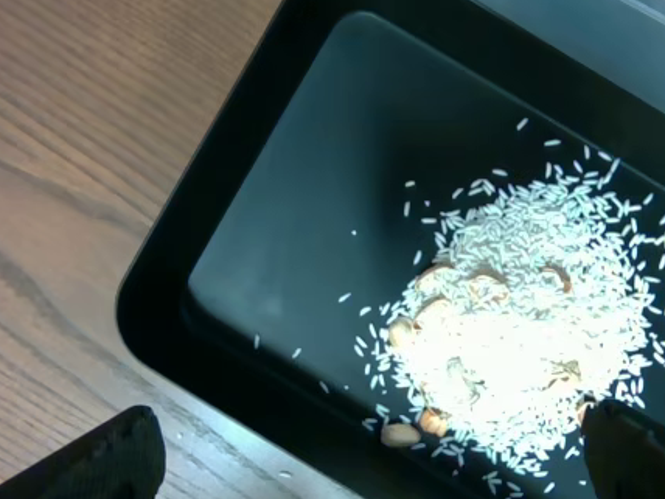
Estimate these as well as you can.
Say the depth of pixel <633, 179>. Answer: 21.7 cm.
Does pixel <480, 19> lie farther from the camera than pixel <142, 387>? Answer: No.
how far away is pixel <647, 80> from the camera in this shot Answer: 20.6 cm.
How far into the scene is pixel <34, 207>, counting from the camera? Answer: 25.2 cm.
How far back from the lens is pixel <246, 210>? Answer: 23.8 cm.
How far is it from pixel <34, 207> over to pixel <120, 140>? Answer: 5.3 cm.
